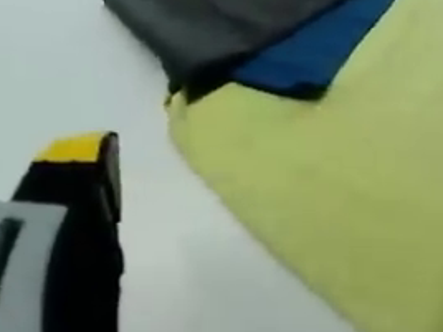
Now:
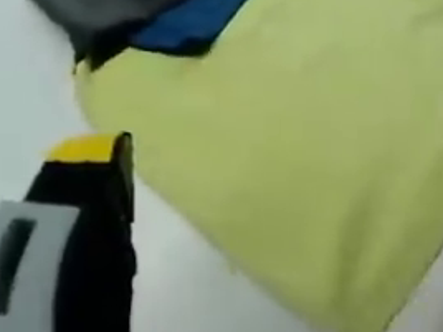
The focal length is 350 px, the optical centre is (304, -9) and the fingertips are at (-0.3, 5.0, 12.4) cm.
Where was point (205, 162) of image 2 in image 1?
[319, 218]
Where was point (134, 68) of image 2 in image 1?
[239, 107]
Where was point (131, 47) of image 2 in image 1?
[233, 82]
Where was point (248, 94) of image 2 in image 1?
[365, 149]
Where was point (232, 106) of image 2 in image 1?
[348, 160]
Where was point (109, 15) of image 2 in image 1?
[207, 43]
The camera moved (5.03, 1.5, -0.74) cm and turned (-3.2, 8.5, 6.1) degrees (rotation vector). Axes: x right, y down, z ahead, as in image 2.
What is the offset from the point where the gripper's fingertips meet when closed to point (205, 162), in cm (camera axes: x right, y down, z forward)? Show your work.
Same point in image 1: (319, 218)
Lens distortion: too large to triangulate
Depth ≈ 16.7 cm
Right of the camera ≈ -5.3 cm
Down from the camera ≈ 9.2 cm
From the fingertips = (right, down, depth) − fingertips = (-5.3, 9.2, 16.7) − (-0.3, 5.0, 12.4) = (-5.0, 4.2, 4.3) cm
Would closing now pinch that exact spot? no
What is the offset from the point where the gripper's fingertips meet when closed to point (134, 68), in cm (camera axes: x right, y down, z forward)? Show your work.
Same point in image 1: (239, 107)
Lens distortion: too large to triangulate
Depth ≈ 21.6 cm
Right of the camera ≈ -11.7 cm
Down from the camera ≈ 5.3 cm
From the fingertips = (right, down, depth) − fingertips = (-11.7, 5.3, 21.6) − (-0.3, 5.0, 12.4) = (-11.4, 0.3, 9.2) cm
Would closing now pinch that exact spot? no
